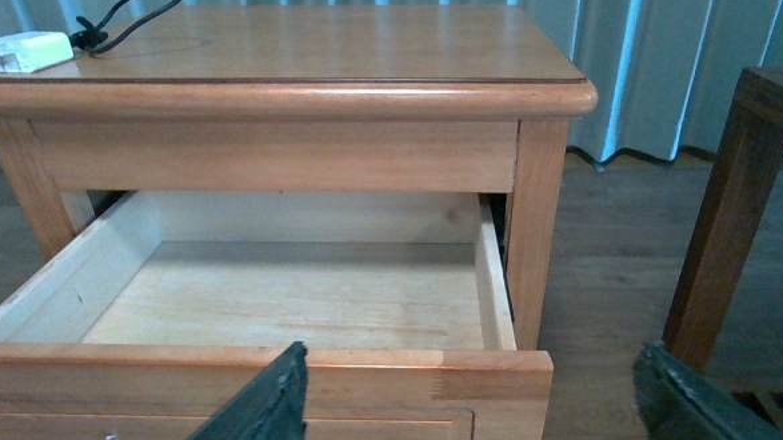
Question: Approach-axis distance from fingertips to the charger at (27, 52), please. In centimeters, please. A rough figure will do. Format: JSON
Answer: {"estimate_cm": 33}

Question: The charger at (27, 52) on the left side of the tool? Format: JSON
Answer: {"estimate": true}

